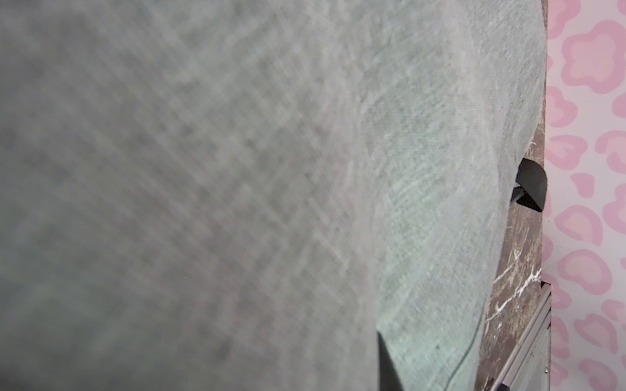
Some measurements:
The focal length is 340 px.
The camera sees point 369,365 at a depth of 0.083 metres.
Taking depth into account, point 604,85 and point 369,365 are 0.556 metres apart.
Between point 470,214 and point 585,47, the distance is 0.479 metres.
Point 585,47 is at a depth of 0.427 metres.
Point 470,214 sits 0.138 metres from the camera.
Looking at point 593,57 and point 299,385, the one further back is point 593,57.
